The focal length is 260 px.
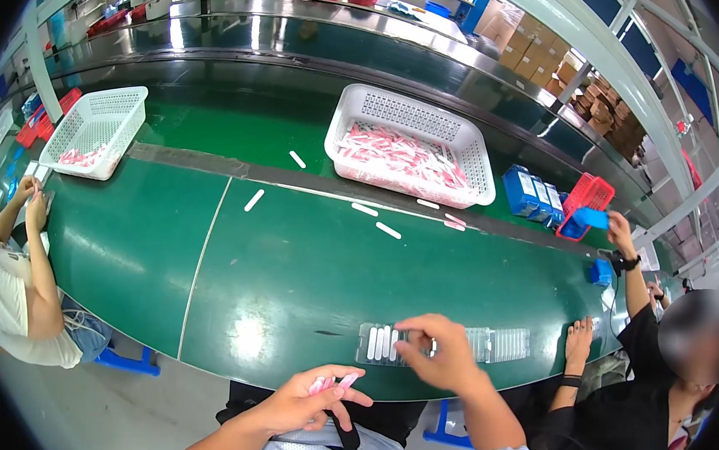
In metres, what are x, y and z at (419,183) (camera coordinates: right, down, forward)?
(0.118, -0.082, 0.500)

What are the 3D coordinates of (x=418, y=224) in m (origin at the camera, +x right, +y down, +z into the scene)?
(0.117, -0.002, 0.506)

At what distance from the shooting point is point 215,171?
0.449 metres

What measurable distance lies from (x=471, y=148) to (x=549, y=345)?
0.530m

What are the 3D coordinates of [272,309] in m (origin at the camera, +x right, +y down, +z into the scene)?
(-0.135, 0.131, 0.373)

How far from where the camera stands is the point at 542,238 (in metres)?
0.588

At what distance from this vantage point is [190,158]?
445 millimetres

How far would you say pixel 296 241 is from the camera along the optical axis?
0.428m

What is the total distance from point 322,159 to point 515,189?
1.631ft

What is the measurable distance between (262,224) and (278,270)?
0.281ft

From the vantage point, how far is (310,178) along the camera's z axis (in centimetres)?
49.4

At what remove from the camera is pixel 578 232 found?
601mm

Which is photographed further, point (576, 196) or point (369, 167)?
point (576, 196)

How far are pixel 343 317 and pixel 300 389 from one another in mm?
147

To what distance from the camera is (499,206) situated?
604 millimetres

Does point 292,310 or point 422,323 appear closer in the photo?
point 422,323

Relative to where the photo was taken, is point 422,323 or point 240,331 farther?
point 240,331

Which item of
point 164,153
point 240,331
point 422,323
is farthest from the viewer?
point 164,153

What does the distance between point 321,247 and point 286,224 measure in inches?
2.89

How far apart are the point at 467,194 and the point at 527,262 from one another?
24.0cm

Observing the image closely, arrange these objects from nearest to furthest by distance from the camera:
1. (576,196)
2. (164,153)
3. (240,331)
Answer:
1. (240,331)
2. (164,153)
3. (576,196)

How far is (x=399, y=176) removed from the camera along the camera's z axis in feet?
1.616

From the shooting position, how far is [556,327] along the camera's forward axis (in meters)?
0.469
